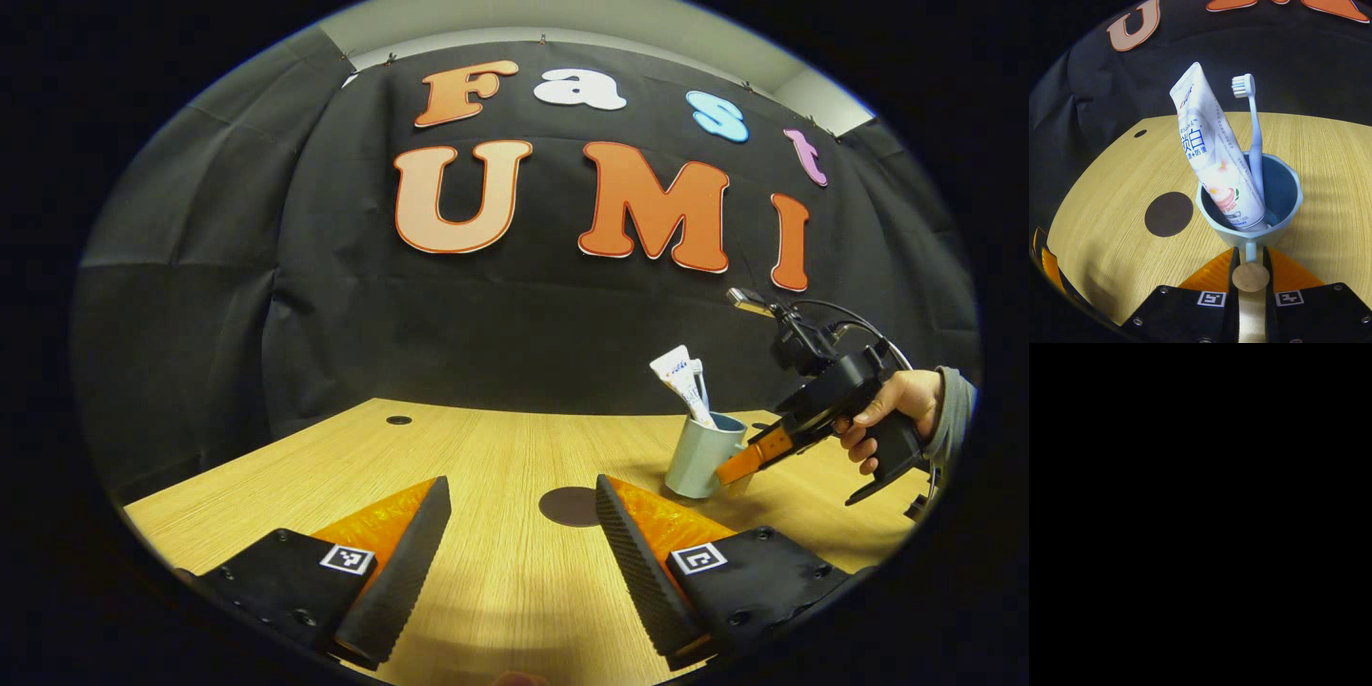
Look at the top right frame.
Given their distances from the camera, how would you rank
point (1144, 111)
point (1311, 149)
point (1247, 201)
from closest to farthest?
1. point (1247, 201)
2. point (1311, 149)
3. point (1144, 111)

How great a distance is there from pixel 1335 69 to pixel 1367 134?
0.674 ft

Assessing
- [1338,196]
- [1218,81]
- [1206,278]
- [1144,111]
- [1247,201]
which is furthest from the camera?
[1144,111]

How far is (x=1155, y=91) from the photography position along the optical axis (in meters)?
0.499

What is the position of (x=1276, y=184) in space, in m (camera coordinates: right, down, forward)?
(0.075, 0.015, 0.148)

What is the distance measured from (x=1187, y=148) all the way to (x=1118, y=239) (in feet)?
0.792

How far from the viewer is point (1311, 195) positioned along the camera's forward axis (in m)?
0.192

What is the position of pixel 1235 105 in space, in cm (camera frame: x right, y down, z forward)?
(9.2, -22.5, 45.1)

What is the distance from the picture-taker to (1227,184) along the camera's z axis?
115 mm

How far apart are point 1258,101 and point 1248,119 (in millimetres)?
73

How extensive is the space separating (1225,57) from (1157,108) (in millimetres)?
342

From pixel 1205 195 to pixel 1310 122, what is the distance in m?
0.360

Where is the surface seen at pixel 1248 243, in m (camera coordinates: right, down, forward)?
(0.033, 0.063, 0.109)

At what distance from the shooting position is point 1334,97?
0.882 feet

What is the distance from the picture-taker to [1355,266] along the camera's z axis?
3.61 inches

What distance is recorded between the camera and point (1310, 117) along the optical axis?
33.8 cm

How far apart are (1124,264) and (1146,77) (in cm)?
57.3

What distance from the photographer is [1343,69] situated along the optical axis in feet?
0.614

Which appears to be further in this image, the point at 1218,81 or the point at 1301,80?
the point at 1218,81

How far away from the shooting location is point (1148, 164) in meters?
0.374

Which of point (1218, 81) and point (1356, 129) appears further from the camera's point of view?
point (1218, 81)

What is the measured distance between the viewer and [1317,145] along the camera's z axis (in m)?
0.258
